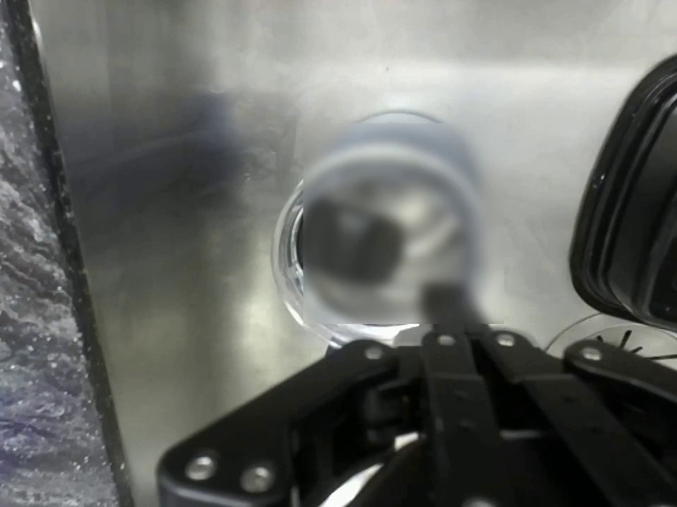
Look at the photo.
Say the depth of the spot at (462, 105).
285 millimeters.
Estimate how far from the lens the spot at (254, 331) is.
372 millimeters.
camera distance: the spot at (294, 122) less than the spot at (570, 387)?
No.
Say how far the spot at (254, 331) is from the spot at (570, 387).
294 millimeters.
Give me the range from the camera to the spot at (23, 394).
229 millimeters.
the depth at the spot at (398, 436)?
125 millimeters.
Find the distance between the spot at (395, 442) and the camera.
124 millimeters.
